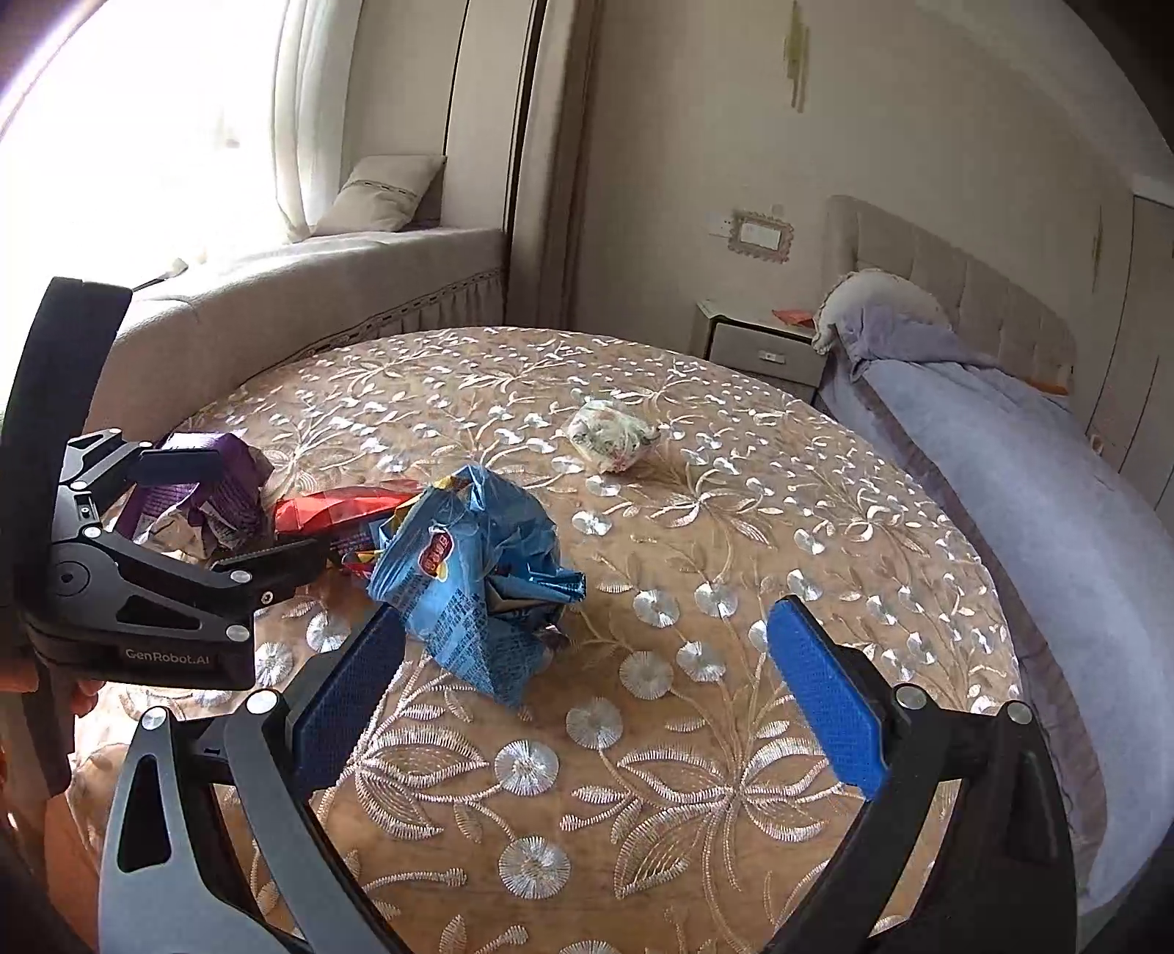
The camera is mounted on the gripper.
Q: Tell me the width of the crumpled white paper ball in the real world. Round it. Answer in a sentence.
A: From the image, the width of the crumpled white paper ball is estimated at 5 cm.
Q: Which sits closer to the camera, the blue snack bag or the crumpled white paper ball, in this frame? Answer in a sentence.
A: When the blue snack bag and the crumpled white paper ball are compared by distance to the camera, the closer is the blue snack bag.
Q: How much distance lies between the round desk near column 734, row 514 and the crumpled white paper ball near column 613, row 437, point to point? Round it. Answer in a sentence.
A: The estimated distance from the crumpled white paper ball to the round desk is 10 cm.
